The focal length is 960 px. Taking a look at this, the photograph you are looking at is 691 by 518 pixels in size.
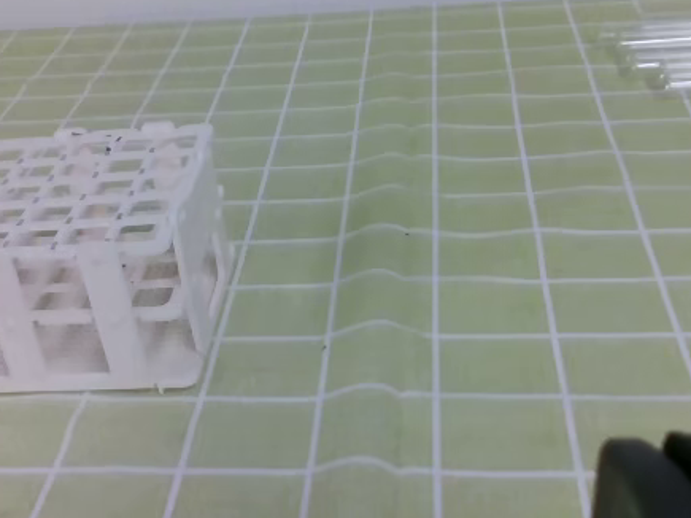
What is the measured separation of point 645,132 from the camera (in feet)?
1.540

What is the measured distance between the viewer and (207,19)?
0.679 metres

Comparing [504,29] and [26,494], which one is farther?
[504,29]

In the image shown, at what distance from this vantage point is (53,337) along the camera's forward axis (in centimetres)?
32.6

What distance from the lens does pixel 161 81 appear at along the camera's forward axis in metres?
0.577

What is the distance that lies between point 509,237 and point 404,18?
0.292 meters

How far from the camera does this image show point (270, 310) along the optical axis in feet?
1.164

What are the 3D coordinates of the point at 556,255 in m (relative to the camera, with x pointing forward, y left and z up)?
(0.381, -0.082, 0.001)

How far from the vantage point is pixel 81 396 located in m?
0.313

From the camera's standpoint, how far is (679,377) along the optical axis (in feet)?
1.036

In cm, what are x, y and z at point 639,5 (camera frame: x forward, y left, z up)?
(62.7, -18.2, 15.7)

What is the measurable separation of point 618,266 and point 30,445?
22.2 cm

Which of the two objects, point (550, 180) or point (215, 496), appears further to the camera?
point (550, 180)

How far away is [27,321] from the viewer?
0.293 meters

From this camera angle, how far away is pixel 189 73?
0.584 meters

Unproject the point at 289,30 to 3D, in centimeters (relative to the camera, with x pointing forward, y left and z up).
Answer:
(63.8, 3.7, 14.8)

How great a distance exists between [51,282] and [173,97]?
25.6 cm

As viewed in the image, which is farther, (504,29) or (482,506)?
(504,29)

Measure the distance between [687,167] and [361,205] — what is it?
0.144 m

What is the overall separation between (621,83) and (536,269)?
191mm

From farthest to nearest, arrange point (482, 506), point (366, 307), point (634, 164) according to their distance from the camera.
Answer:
point (634, 164)
point (366, 307)
point (482, 506)

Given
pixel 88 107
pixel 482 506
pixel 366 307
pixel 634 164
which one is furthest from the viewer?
pixel 88 107

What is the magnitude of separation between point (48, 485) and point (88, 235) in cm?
7.7
